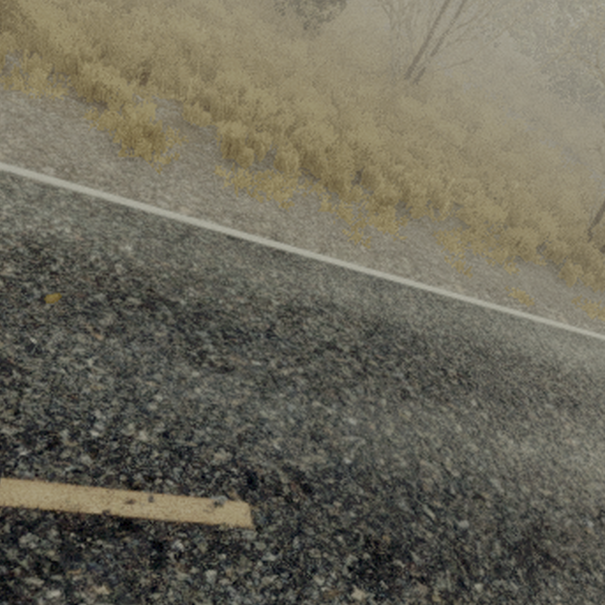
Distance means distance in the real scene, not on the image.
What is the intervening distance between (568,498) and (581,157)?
60.5 ft

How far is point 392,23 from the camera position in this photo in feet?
48.8

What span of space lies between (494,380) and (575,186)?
9.89 meters

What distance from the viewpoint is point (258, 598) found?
303cm

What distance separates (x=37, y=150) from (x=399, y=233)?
5068mm

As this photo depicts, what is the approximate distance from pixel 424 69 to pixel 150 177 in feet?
35.9

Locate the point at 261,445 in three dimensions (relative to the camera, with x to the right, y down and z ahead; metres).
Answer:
(-0.30, 1.05, 3.97)

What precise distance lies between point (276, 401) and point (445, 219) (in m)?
6.68

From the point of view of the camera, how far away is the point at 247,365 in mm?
4595

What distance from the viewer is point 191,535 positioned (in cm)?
316

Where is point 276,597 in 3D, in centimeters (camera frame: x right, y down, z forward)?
(-16, 174, 309)

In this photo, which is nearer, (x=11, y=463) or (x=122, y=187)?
(x=11, y=463)

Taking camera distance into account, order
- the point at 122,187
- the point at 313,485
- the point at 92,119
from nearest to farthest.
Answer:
the point at 313,485, the point at 122,187, the point at 92,119

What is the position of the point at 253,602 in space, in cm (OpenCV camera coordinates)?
(-28, 172, 300)

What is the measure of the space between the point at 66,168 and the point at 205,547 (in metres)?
4.59

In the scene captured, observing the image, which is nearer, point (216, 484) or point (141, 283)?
point (216, 484)

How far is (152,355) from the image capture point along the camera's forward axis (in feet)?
13.8

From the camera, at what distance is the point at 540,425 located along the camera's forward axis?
5882 mm

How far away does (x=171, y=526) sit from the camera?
314cm

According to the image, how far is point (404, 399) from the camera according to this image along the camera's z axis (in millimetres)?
5197

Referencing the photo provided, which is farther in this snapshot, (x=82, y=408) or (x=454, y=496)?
(x=454, y=496)

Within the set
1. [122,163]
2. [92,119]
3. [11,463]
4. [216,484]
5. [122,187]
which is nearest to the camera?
[11,463]

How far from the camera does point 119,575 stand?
2780mm
